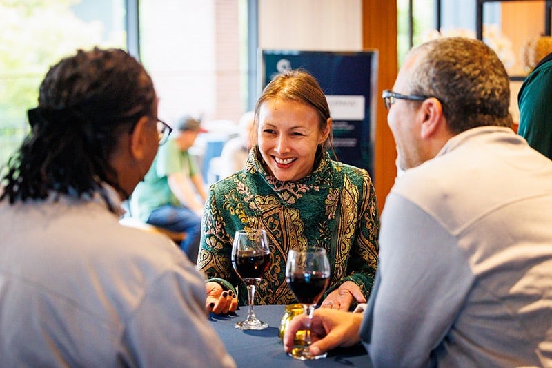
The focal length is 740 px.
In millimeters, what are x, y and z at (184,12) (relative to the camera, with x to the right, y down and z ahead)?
(-935, -1758, 7602)

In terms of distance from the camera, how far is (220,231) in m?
2.45

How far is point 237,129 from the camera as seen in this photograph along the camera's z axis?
782 centimetres

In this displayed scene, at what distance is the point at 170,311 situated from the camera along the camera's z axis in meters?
1.21

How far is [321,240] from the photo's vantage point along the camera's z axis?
247 centimetres

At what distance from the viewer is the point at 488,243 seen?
1486 millimetres

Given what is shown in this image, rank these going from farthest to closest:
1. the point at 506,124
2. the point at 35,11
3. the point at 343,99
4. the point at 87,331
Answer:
the point at 35,11
the point at 343,99
the point at 506,124
the point at 87,331

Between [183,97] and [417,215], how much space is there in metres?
6.36

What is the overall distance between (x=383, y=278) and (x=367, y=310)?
0.11 meters

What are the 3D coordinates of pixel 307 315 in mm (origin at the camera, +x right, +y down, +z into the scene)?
(75, 317, 1785)

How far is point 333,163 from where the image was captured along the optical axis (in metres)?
2.62

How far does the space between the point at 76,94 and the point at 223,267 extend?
120 cm

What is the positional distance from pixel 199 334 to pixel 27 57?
20.3 ft

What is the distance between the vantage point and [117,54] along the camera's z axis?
1.37m

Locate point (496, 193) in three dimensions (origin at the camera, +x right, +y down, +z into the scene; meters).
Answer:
(0.45, 0.02, 1.52)

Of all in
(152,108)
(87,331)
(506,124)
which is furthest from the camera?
(506,124)

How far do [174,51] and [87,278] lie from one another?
21.5 feet

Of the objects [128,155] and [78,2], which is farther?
[78,2]

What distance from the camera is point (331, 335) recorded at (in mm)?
1745

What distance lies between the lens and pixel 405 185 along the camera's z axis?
1540mm

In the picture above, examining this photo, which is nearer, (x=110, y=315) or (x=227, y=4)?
(x=110, y=315)

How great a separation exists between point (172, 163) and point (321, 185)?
383cm

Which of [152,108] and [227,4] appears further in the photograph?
[227,4]
